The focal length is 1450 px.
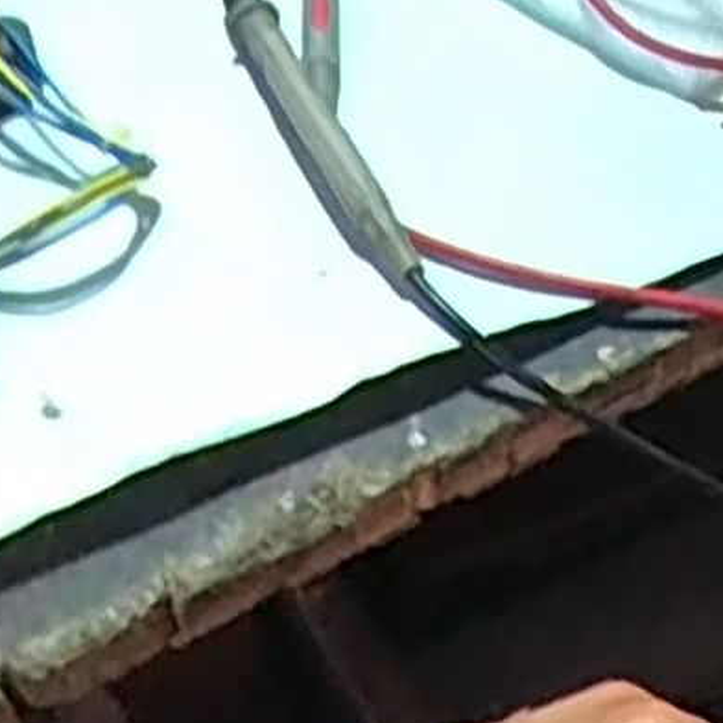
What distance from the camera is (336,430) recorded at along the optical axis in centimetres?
30.8

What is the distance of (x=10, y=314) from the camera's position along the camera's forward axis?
335mm

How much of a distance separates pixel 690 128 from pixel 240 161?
0.112 meters

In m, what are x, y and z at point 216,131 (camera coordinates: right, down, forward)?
(-0.036, -0.058, 0.371)

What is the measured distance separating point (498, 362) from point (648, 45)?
10.5 cm

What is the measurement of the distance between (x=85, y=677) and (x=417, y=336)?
3.70 inches

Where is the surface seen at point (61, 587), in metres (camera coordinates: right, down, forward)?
(-0.057, 0.043, 0.290)

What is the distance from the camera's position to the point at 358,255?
32.7cm

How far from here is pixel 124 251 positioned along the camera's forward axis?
1.129 ft

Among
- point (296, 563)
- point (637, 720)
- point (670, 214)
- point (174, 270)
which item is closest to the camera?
point (637, 720)

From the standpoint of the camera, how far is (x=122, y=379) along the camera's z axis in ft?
1.039

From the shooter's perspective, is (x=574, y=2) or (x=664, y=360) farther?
(x=574, y=2)

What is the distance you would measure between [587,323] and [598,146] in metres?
0.083

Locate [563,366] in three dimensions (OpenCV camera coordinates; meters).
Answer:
(0.044, 0.001, 0.313)

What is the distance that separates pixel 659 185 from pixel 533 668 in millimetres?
175

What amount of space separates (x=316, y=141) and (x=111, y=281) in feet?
0.189

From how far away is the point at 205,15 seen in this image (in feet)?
1.293

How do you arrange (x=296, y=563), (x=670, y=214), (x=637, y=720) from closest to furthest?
(x=637, y=720)
(x=296, y=563)
(x=670, y=214)

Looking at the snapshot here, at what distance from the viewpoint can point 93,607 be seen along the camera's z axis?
0.286 metres

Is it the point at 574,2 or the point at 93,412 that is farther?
the point at 574,2

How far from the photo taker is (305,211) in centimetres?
34.5

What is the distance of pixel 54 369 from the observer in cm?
32.0

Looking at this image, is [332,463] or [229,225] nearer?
[332,463]
